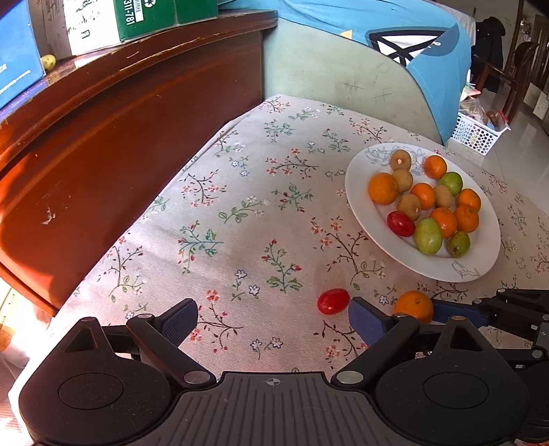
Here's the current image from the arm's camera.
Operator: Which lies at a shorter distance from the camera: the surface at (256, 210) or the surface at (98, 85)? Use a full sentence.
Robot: Between the surface at (256, 210) and the surface at (98, 85), the one that comes first in depth is the surface at (98, 85).
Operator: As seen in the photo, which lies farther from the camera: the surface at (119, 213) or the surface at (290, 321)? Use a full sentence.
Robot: Of the surface at (119, 213) and the surface at (290, 321), the more distant from the viewpoint is the surface at (119, 213).
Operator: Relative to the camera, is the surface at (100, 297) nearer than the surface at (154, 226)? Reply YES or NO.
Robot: YES
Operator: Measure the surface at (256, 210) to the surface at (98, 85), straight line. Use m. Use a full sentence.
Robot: A straight line from the surface at (256, 210) to the surface at (98, 85) would be 0.191 meters long.
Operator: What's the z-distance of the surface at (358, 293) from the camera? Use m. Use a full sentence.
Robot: The distance between the camera and the surface at (358, 293) comes out to 0.206 meters.
